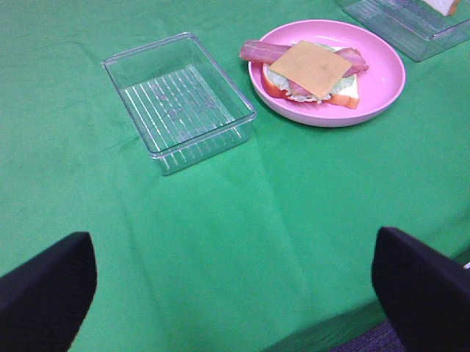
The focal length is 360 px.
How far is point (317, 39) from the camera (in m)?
0.56
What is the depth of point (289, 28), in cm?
55.5
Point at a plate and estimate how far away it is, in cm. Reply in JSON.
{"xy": [382, 82], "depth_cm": 50.8}
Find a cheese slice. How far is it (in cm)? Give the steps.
Location: (307, 64)
Edges: (286, 51), (336, 81)
Span in the image = √((336 - 286)² + (81 - 51)²) = 58 px
Physical span ≈ 8.4 cm
Distance from the camera = focal length · physical span / span in the image = 360 · 8.4 / 58 = 52.1 cm
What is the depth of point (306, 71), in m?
0.48
